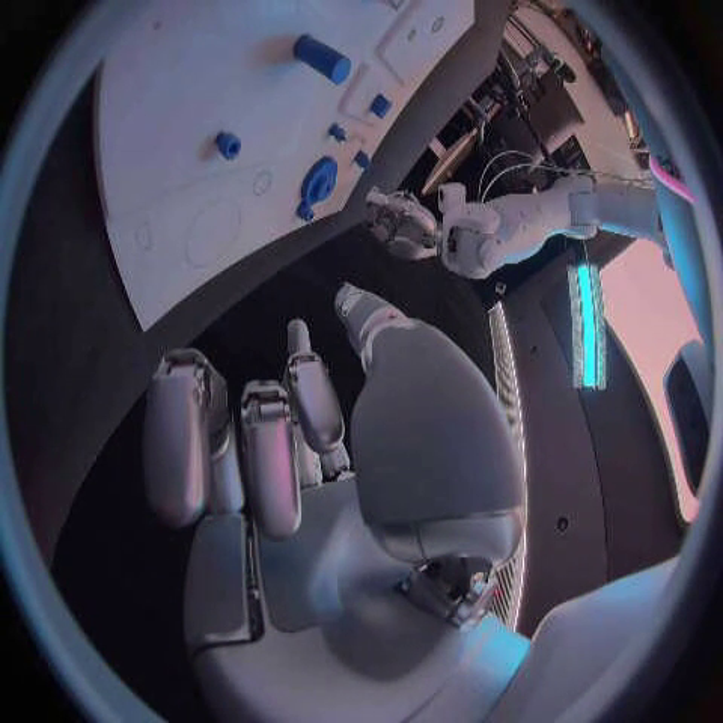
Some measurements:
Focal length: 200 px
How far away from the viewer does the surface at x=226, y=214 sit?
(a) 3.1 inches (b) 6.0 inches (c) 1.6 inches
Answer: b
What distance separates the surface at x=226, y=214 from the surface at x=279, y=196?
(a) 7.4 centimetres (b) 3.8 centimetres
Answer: a
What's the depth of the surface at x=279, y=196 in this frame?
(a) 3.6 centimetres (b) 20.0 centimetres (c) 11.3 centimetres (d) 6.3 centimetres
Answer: b
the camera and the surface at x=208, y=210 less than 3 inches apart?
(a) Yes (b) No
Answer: b
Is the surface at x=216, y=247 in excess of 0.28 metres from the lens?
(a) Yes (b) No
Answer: b
